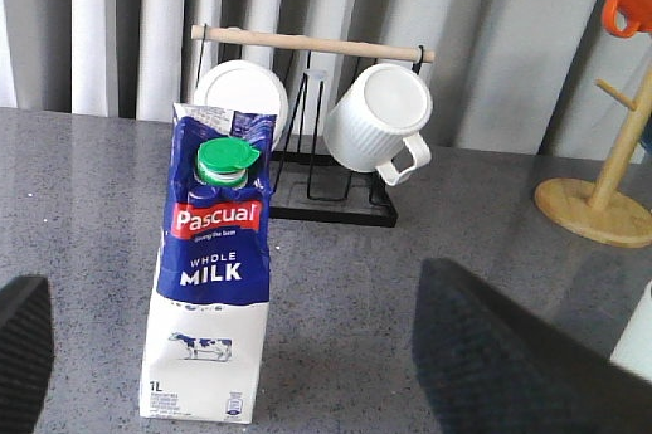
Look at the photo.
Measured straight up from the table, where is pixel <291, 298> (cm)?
0.0 cm
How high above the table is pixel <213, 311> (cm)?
10.5 cm
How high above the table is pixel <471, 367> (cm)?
29.4 cm
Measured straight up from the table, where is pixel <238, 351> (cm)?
7.0 cm
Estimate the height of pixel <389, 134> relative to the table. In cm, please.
12.1 cm
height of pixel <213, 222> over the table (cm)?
16.1 cm
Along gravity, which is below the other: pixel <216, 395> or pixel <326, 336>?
Pixel <326, 336>
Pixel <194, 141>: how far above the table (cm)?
19.5 cm
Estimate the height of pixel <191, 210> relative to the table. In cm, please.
17.1 cm
